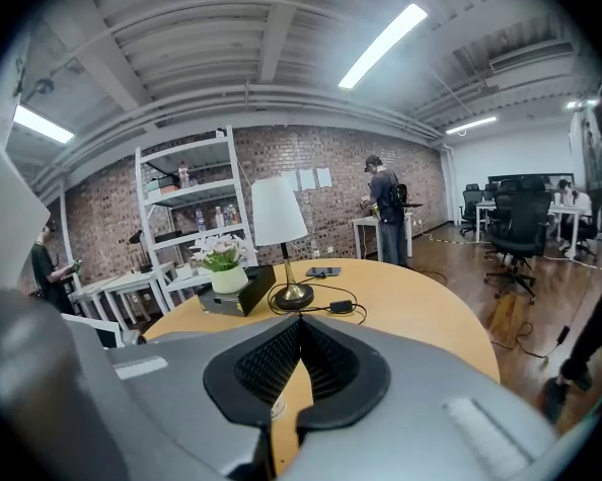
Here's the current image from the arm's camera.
[request] Who's farther from the camera here, the spot at (277,306) or the spot at (168,198)? Format: JSON
[reply] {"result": "spot at (168,198)"}
[request] From the camera's viewpoint, is the spot at (193,330) closer in than the spot at (253,241)? Format: JSON
[reply] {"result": true}
[request] What is the depth value of the spot at (302,194), in inches? Format: JSON
[reply] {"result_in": 83.5}
[request] How far are the spot at (168,198) and the spot at (253,241) from each other, in inches? Format: JSON
[reply] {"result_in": 44.0}
[request] Find the depth of the spot at (250,251). In inches, please. Format: JSON
[reply] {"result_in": 19.8}
[request] So how far away from us is the spot at (424,257) in this picture, in inches? Format: JSON
[reply] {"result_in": 84.0}
[request] In the actual world, the spot at (250,251) is how far from the spot at (193,330), in inches? Format: JSON
[reply] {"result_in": 12.5}
